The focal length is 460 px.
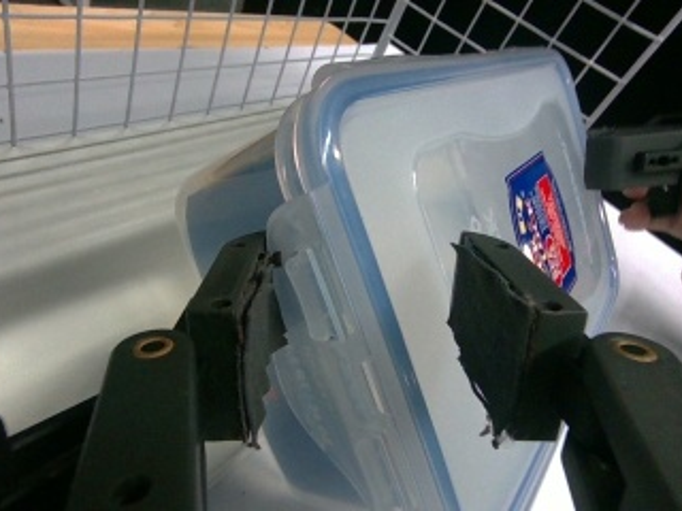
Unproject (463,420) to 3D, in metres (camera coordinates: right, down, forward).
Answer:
(0.028, 0.037, 0.106)

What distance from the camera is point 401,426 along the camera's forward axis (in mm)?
94

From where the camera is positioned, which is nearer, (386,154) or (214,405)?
(214,405)

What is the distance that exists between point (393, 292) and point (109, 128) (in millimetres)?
187

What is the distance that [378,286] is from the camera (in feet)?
0.298

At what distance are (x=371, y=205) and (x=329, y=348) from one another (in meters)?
0.031

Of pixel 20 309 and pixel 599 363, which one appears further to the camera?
pixel 20 309

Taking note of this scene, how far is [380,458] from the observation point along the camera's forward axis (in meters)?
0.096

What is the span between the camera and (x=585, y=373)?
0.219 ft

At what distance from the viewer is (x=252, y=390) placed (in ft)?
0.254

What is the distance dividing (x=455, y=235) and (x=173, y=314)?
102 millimetres

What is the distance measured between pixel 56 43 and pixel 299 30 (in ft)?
0.795

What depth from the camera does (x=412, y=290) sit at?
101mm

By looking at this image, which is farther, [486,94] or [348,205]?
[486,94]

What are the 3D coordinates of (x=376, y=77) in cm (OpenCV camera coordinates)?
(0.8, -4.0, 10.5)

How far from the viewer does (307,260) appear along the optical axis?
0.090m

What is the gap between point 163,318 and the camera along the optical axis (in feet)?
0.527

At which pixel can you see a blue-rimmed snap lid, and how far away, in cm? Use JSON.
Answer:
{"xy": [465, 182], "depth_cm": 13.8}
